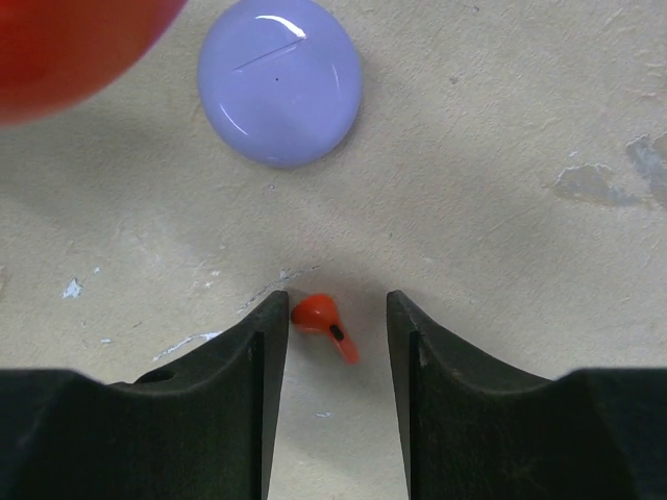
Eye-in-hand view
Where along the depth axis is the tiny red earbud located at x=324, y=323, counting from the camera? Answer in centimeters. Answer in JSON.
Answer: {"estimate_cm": 15.3}
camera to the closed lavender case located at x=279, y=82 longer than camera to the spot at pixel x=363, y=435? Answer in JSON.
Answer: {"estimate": false}
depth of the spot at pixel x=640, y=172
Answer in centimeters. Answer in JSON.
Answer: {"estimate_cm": 14.8}
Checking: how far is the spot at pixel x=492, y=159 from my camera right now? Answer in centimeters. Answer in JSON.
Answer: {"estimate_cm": 14.5}
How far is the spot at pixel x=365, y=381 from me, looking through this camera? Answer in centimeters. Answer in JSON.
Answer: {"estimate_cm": 16.5}
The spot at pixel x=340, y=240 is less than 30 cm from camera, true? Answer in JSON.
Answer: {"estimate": true}
